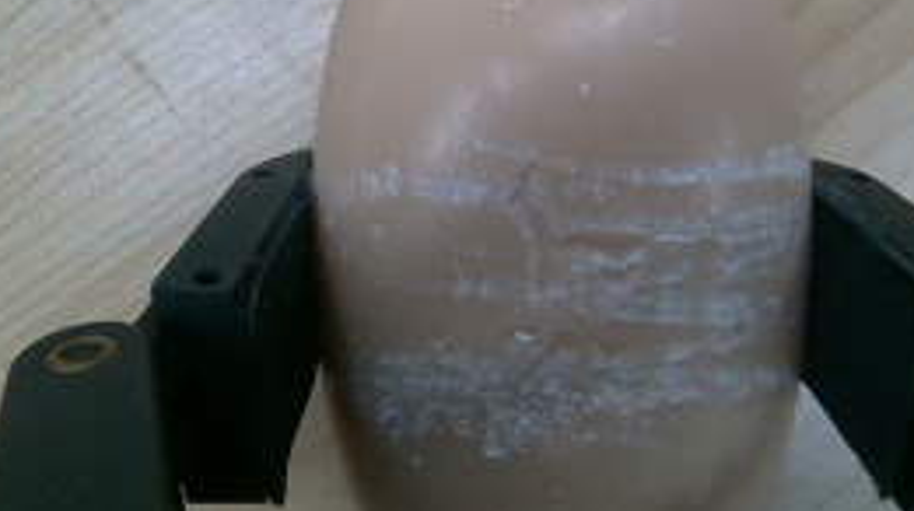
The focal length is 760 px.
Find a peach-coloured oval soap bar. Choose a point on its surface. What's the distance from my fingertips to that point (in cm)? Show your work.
Where the fingertips would meet: at (537, 246), depth: about 11.4 cm
Peach-coloured oval soap bar: at (562, 162), depth: about 6.9 cm
Forward = object depth - fingertip depth = 6.9 - 11.4 = -4.5 cm
Right of the fingertips: about -0.2 cm
Down from the fingertips: about -1.0 cm
Straight-line distance = sqrt(forward^2 + right^2 + down^2) = sqrt((-4.5)^2 + (-0.2)^2 + (-1.0)^2) = 4.6 cm
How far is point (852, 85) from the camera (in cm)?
10.5
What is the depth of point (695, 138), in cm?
7.0
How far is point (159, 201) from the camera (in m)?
0.111
